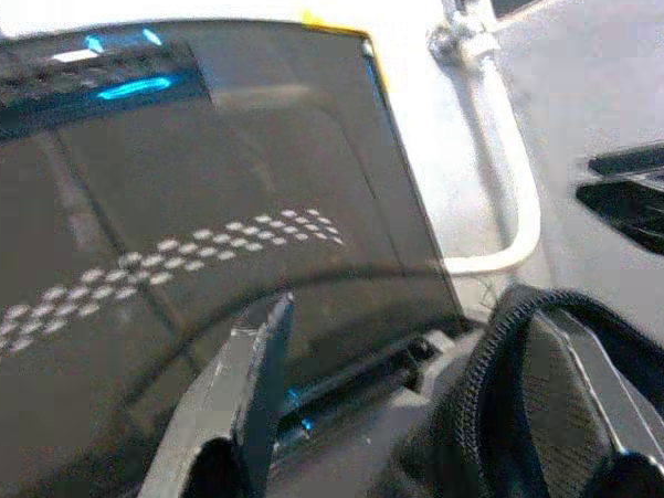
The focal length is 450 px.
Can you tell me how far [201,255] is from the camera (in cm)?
28.9

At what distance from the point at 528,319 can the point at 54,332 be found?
0.257 metres

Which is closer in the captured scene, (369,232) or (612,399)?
(612,399)

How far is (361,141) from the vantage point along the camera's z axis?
1.098 feet

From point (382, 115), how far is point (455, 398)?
0.280 m

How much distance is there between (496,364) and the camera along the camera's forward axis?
94 millimetres

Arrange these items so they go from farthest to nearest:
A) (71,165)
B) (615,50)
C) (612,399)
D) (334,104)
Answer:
(615,50)
(334,104)
(71,165)
(612,399)

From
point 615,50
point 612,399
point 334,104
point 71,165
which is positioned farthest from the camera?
point 615,50

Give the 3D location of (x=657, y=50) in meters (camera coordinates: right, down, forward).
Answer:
(0.354, -0.216, 0.479)

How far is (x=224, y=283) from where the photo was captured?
298mm

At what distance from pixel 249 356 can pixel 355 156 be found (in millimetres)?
271

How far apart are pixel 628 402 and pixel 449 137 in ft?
1.874

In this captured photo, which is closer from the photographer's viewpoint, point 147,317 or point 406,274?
point 147,317

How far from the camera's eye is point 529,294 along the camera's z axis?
0.309 ft

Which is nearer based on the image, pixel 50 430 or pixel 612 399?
pixel 612 399

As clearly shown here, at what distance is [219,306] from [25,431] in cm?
12.4

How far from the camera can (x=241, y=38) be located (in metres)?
0.293

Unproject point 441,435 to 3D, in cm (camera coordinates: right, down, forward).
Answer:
(2.4, 4.2, 9.9)

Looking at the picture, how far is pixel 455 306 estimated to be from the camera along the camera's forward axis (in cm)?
37.3

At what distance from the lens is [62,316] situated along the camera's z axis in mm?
255

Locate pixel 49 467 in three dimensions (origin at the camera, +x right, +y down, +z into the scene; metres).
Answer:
(-0.161, 0.125, 0.257)

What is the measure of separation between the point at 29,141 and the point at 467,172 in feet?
1.695

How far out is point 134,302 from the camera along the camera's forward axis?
0.272 metres
